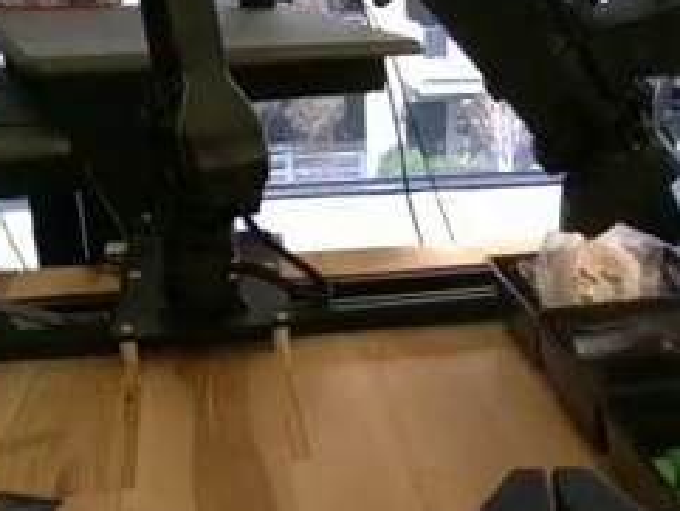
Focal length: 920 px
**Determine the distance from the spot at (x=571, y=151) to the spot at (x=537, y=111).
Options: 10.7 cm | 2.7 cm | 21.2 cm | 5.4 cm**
2.7 cm

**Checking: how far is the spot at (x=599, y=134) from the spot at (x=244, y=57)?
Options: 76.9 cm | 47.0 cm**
76.9 cm

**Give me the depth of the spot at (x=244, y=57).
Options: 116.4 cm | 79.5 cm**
116.4 cm

